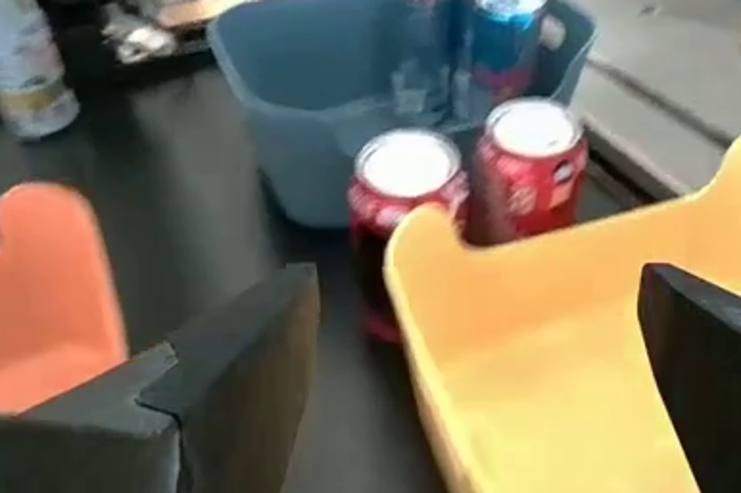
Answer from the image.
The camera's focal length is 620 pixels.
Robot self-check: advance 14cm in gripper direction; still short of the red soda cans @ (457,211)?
Yep.
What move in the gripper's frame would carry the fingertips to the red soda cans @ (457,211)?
1.1cm right, 7.5cm down, 21.2cm forward.
